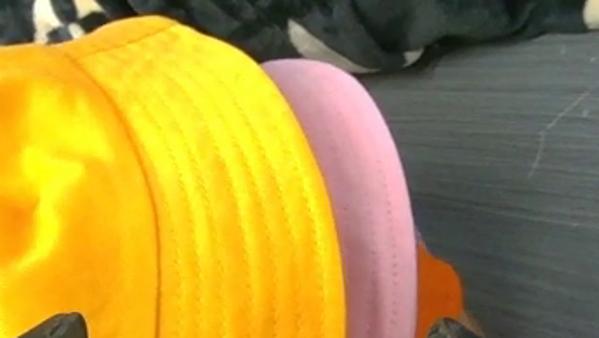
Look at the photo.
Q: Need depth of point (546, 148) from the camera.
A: 40.8 cm
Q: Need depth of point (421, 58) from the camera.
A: 51.3 cm
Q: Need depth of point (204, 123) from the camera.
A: 21.8 cm
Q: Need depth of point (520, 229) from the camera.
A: 39.2 cm
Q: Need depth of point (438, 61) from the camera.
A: 49.9 cm
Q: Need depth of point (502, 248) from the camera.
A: 39.2 cm
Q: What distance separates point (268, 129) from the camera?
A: 22.0 cm
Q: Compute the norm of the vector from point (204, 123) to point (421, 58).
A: 32.0 cm
